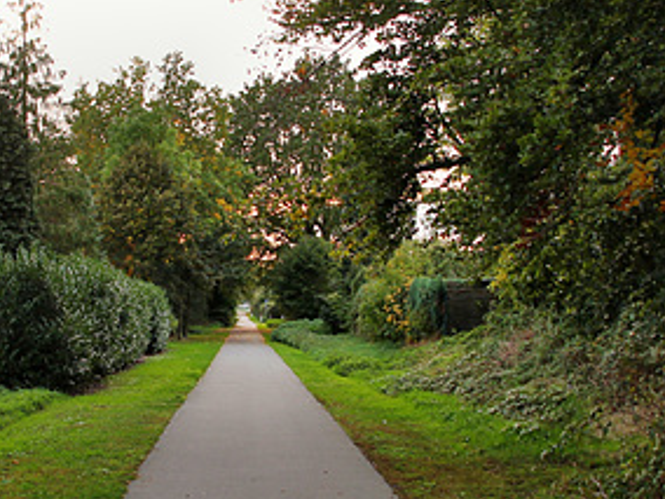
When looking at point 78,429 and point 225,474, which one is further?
point 78,429

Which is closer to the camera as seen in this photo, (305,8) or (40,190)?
(305,8)

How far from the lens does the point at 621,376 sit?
849 centimetres

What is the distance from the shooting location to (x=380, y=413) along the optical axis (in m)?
14.6

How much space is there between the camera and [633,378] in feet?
26.5

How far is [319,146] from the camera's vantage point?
1489 centimetres

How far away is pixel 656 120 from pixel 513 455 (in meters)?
4.99

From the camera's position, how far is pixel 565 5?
6.69 m

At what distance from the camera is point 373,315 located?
29.9 m

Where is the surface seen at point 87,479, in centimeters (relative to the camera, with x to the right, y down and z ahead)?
(-242, 227, 873)

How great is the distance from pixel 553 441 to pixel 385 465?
7.22 feet

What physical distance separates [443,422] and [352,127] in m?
5.80

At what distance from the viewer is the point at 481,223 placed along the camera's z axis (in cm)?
728

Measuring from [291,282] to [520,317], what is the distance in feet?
110

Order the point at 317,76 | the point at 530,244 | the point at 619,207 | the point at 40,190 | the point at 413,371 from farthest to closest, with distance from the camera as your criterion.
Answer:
the point at 40,190
the point at 413,371
the point at 317,76
the point at 530,244
the point at 619,207

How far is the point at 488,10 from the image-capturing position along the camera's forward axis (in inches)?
338

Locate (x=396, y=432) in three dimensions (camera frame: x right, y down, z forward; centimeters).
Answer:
(86, 251, 1249)

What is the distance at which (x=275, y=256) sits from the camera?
52.9m

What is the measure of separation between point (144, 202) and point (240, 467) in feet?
104

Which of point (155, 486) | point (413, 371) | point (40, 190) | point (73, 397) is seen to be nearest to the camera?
point (155, 486)

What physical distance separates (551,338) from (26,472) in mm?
8139

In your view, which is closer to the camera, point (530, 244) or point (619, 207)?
point (619, 207)

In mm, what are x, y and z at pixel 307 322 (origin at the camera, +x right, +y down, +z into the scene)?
(-1297, 3696, 46011)
